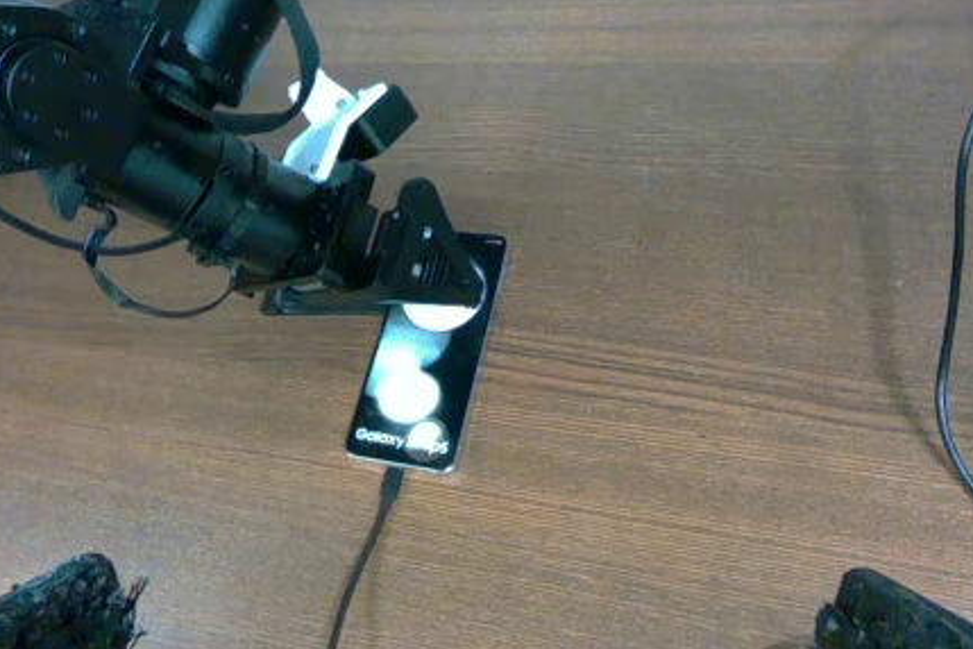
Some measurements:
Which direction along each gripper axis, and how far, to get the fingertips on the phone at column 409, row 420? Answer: 4.6 centimetres left / 16.8 centimetres down / 31.7 centimetres forward
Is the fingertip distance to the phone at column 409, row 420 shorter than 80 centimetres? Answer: yes
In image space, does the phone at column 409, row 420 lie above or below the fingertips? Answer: above
